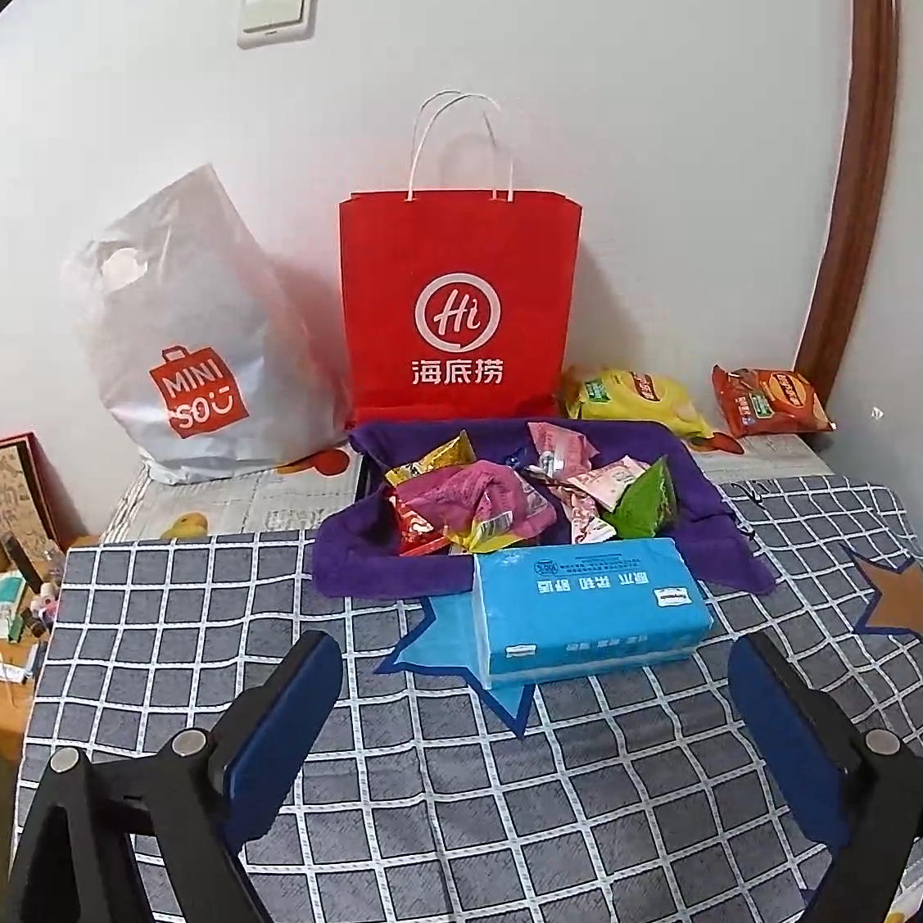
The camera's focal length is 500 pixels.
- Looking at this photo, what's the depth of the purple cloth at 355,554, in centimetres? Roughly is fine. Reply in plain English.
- The z-distance from the camera to the purple cloth at 355,554 is 36 centimetres.
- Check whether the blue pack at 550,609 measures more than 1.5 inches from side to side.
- Yes.
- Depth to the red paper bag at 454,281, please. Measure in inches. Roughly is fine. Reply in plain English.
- Measured from the camera, the red paper bag at 454,281 is 18 inches away.
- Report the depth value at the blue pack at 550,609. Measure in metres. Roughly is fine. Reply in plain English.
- The blue pack at 550,609 appears at a camera distance of 0.32 metres.
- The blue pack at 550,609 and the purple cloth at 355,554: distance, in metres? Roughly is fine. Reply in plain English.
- The real-world distance between the blue pack at 550,609 and the purple cloth at 355,554 is approximately 0.16 metres.
